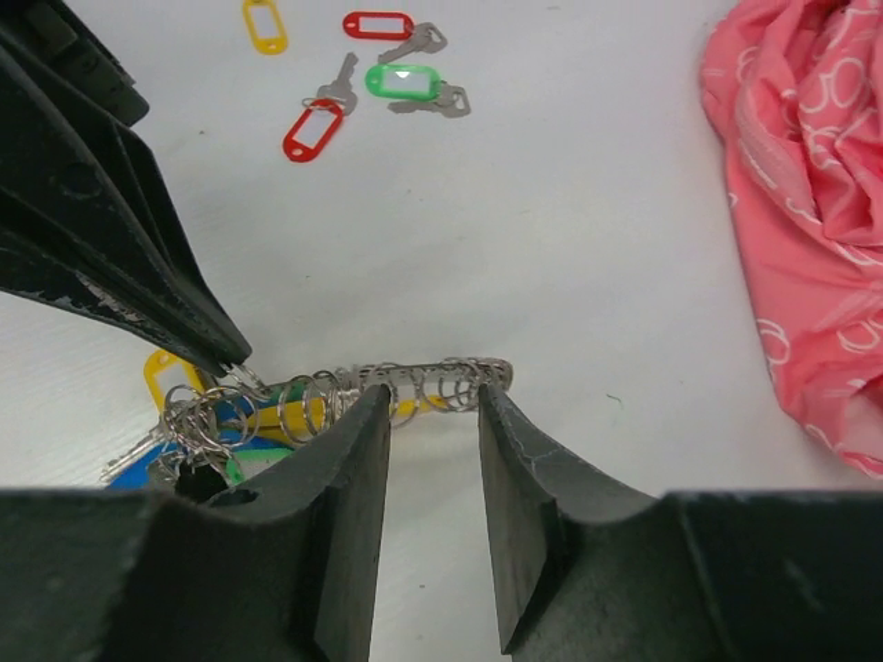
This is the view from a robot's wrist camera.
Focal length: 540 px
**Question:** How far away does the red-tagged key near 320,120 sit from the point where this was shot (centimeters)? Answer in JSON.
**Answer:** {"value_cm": 32.9}

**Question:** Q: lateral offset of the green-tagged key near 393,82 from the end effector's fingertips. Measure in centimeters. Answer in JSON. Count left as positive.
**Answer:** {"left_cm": 2.8}

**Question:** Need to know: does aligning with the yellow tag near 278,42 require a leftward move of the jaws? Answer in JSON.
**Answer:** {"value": true}

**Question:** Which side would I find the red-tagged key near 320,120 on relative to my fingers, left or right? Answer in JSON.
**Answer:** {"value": "left"}

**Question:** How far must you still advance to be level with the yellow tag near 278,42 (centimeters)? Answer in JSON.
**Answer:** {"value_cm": 28.6}

